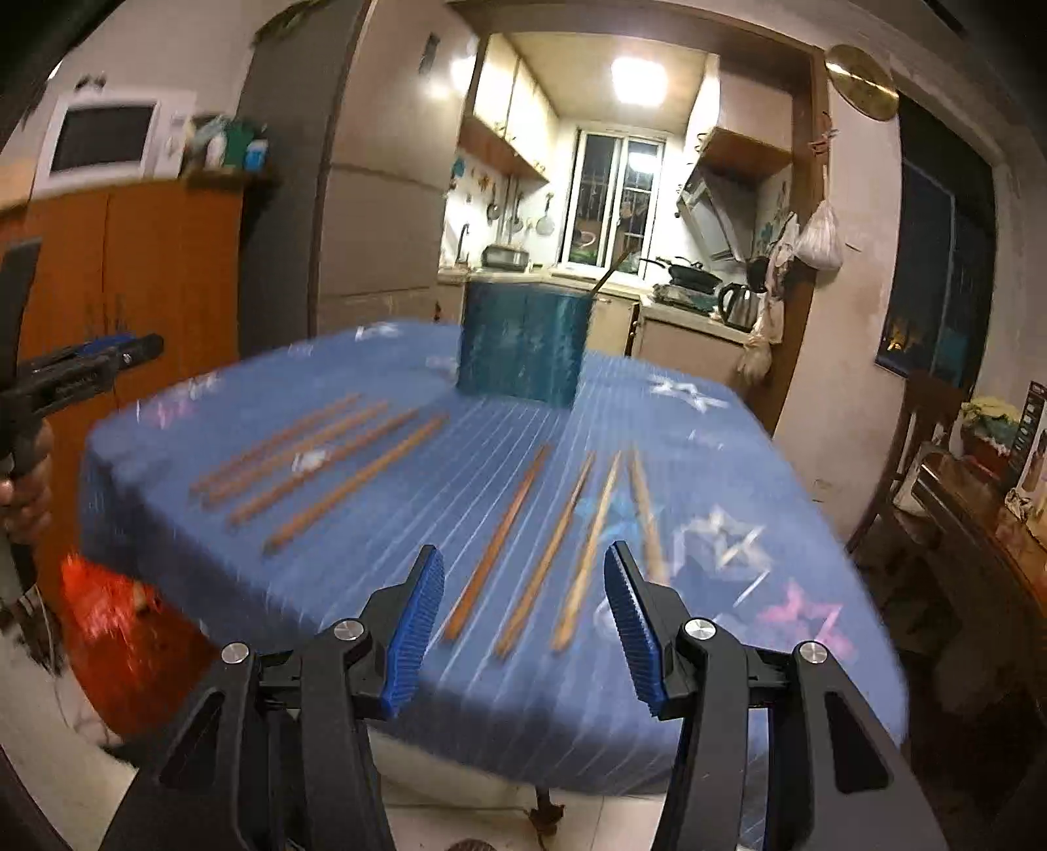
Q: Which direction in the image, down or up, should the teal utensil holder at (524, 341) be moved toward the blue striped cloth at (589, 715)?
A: Down
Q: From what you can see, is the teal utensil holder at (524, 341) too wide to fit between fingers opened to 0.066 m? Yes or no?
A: Yes
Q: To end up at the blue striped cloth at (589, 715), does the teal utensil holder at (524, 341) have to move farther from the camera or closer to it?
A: Closer
